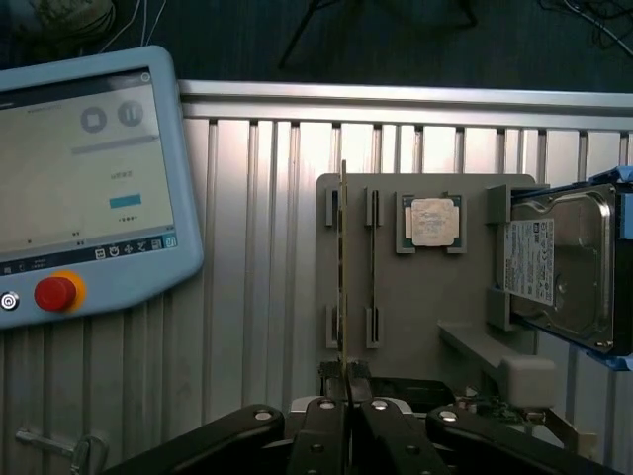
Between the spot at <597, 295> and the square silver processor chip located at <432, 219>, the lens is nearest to the spot at <597, 295>.
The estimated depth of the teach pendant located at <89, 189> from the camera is 34.8 centimetres.
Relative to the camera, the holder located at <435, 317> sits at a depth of 36.9 centimetres.
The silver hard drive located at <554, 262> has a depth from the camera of 27.0 centimetres.
